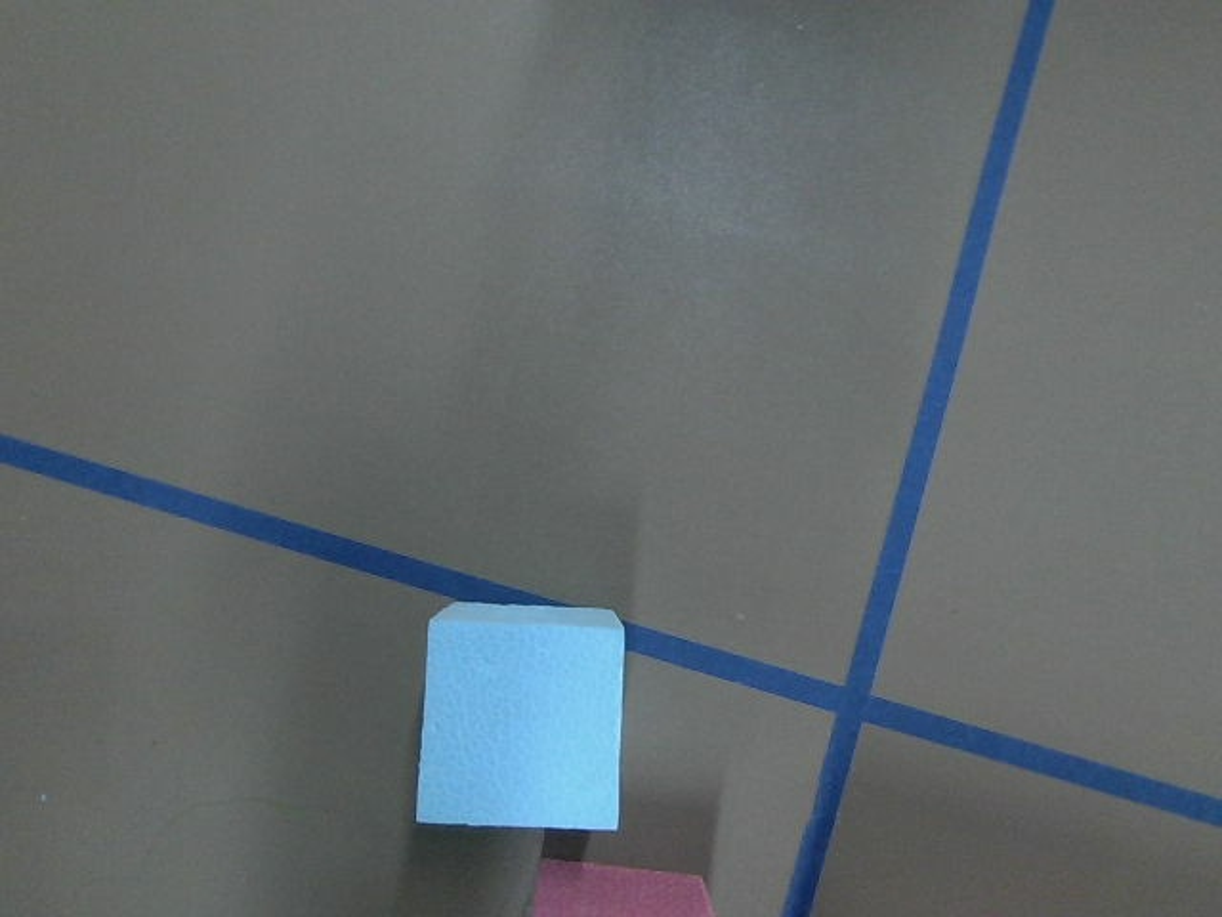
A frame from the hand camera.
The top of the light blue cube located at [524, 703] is 6.0 cm above the table.
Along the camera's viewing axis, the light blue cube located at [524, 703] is 26.4 cm out.
